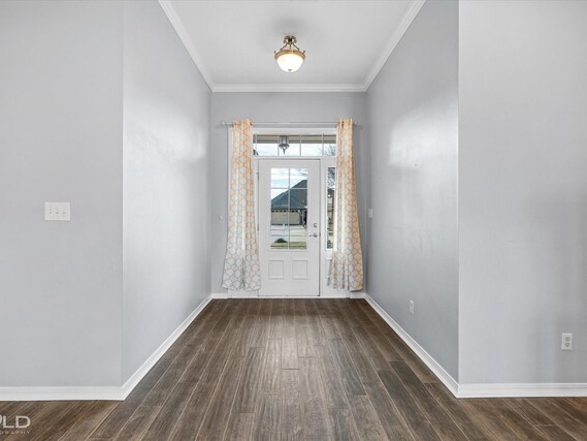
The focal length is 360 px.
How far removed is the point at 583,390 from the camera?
7.94 feet

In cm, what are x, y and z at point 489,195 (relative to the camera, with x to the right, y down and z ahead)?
(130, -16, 238)

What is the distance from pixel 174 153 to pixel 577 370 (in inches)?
142

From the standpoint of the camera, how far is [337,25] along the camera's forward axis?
3499mm

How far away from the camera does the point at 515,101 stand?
2385mm

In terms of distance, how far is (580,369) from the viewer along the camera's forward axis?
95.8 inches

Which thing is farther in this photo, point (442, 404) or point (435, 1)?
point (435, 1)

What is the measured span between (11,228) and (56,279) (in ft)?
1.40

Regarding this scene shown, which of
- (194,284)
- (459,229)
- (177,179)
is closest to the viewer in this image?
(459,229)

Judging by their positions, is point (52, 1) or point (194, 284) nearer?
point (52, 1)

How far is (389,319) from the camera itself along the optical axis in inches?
155

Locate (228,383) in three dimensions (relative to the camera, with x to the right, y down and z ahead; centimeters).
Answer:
(-46, 115, 253)

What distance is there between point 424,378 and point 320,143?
11.4 feet

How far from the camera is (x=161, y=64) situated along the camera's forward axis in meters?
3.00

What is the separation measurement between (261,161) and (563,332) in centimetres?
389

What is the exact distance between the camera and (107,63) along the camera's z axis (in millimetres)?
2285

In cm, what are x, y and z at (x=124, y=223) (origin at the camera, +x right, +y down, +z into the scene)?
(-110, 2, 232)

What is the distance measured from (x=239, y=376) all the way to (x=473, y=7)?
301 centimetres

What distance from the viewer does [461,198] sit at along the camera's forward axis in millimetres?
2375

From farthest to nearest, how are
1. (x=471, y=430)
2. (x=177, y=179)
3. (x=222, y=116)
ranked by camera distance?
(x=222, y=116) > (x=177, y=179) > (x=471, y=430)

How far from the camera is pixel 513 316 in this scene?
239cm

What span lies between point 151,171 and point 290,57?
183 cm

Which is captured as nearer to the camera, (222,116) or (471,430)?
(471,430)
